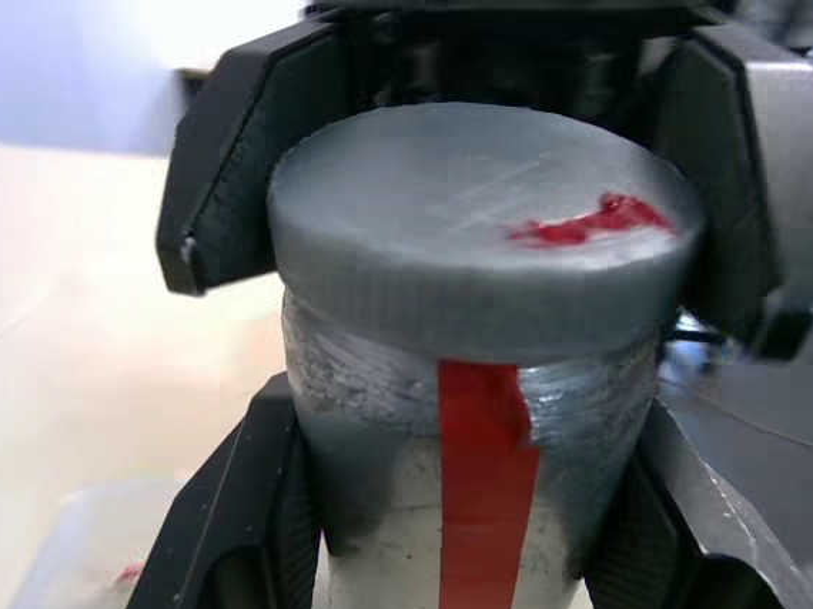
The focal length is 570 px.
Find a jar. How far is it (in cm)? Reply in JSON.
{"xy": [458, 485], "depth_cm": 6.0}
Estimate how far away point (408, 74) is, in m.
0.09
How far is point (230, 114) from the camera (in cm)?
6.1
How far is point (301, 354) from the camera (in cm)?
6.4
